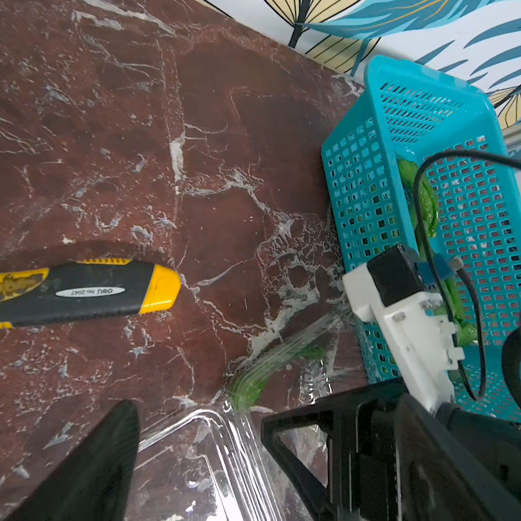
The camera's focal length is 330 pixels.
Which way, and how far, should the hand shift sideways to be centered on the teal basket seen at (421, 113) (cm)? right by 19.0 centimeters
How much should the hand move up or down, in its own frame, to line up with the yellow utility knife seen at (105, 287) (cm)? down by 4.3 centimeters
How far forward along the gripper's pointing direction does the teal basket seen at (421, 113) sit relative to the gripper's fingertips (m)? 0.357 meters
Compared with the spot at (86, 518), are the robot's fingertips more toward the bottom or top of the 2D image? top
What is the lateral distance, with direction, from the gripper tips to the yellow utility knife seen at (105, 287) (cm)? left by 10.2 centimeters
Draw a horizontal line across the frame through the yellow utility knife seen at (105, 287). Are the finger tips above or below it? below
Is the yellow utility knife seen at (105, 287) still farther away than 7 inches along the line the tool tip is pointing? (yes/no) no
